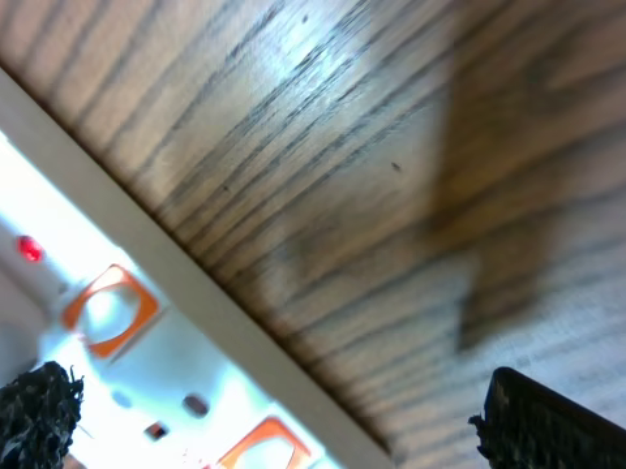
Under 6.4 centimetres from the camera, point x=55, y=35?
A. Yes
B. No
B
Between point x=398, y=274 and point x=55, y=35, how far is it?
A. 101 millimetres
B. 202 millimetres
A
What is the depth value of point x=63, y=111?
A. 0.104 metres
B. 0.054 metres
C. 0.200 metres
A
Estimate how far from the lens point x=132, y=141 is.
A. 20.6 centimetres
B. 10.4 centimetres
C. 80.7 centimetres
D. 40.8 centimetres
B
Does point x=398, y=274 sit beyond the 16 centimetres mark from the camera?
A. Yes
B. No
B
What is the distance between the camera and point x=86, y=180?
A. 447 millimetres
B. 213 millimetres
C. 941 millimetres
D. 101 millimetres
D
